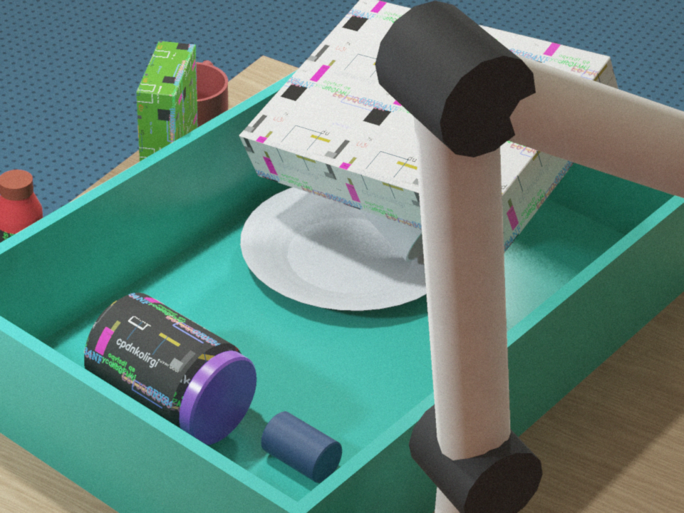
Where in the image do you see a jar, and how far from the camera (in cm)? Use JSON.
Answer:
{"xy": [172, 366], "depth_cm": 145.1}

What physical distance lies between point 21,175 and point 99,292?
0.127m

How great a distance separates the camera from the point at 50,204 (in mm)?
3014

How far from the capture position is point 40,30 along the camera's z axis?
3.469m

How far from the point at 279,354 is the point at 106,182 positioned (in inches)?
8.50

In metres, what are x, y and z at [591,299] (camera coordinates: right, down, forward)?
(0.211, 0.036, 1.519)

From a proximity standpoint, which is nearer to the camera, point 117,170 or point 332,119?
point 332,119

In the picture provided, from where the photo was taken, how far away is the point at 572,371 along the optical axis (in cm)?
155.2

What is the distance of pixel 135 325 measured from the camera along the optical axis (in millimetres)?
1481

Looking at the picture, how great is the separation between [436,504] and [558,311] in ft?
0.834

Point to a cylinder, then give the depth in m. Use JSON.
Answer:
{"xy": [301, 447], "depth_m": 1.448}

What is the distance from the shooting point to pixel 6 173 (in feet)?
5.287

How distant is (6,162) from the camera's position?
10.202 ft

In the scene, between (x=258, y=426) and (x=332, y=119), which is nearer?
(x=258, y=426)

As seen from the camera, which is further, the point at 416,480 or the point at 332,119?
the point at 332,119

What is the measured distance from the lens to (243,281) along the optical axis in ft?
5.485

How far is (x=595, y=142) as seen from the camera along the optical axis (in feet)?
3.473

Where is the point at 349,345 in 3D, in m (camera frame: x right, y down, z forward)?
(0.007, 0.080, 1.602)

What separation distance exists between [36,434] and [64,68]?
1.983 metres
